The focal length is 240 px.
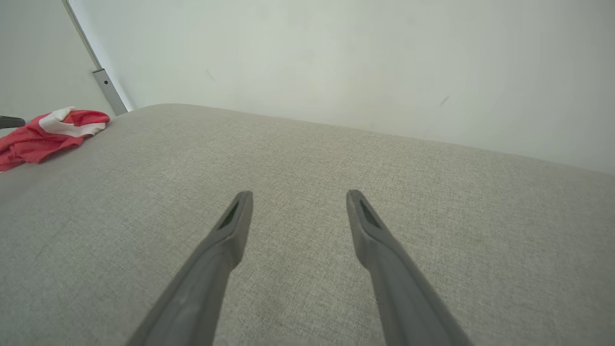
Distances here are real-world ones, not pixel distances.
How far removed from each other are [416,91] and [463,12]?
0.401ft

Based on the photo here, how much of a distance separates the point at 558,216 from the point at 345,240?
165 mm

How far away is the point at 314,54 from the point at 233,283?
1.397 ft

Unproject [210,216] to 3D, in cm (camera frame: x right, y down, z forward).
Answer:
(-7.8, 3.7, 19.3)

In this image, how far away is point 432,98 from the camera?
39.7 centimetres

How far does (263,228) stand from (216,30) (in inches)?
20.78

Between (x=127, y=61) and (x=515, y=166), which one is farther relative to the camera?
(x=127, y=61)

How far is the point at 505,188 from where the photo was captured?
0.201 metres

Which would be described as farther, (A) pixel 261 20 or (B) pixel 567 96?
(A) pixel 261 20

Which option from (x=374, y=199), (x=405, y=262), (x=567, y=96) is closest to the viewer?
(x=405, y=262)

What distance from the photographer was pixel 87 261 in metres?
0.171

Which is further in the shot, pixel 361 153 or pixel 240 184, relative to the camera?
pixel 361 153

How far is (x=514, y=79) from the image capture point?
32.9cm

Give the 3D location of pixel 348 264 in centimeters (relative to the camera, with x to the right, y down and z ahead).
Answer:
(2.7, 6.0, 15.2)

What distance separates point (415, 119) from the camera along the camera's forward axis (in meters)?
0.430

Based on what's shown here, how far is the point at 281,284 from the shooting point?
14.5 cm

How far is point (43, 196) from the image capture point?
0.798ft

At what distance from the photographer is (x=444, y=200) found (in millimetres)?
191

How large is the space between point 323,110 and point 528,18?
341 mm

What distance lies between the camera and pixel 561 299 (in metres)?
0.123

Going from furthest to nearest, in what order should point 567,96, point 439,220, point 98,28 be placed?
point 98,28 > point 567,96 > point 439,220

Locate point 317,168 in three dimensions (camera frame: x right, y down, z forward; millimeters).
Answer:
(11, -2, 236)

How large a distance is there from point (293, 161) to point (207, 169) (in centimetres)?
8.9
